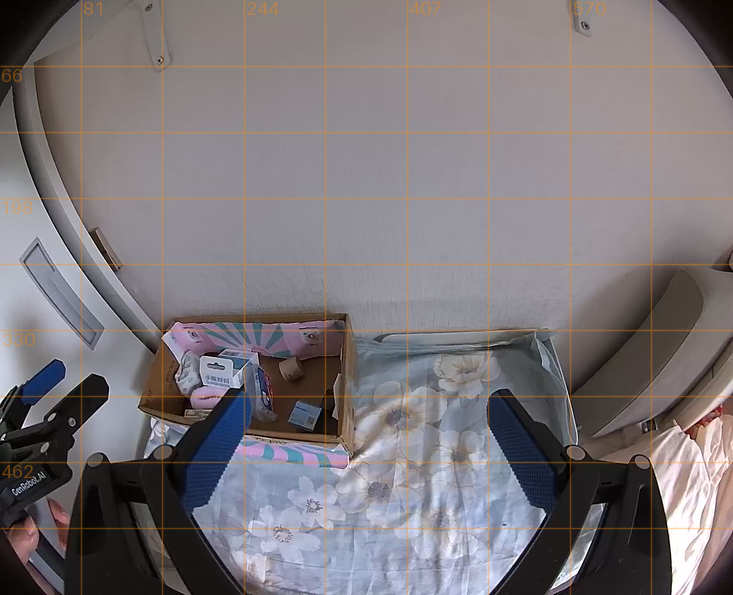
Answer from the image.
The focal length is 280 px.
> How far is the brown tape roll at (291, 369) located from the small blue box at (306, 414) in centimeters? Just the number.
8.8
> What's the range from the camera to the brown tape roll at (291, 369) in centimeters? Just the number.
41.3
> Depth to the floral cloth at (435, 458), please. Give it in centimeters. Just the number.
32.7
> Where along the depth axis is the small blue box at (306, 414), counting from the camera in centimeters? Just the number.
34.7
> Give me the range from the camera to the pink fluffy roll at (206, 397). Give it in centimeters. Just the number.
36.3
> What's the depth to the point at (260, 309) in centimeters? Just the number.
39.6
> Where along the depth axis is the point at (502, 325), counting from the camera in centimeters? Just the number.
40.0
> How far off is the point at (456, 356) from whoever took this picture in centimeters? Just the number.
42.3
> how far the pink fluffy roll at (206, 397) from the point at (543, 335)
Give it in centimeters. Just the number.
53.6
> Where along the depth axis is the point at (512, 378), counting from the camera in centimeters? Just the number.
38.2
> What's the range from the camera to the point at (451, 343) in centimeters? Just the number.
43.2
